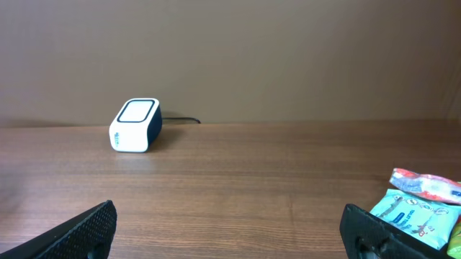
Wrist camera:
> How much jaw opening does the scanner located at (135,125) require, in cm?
11.3 centimetres
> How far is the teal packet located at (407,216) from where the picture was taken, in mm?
294 millimetres
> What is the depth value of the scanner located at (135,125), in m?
0.502 metres
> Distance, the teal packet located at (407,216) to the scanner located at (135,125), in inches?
19.3 inches
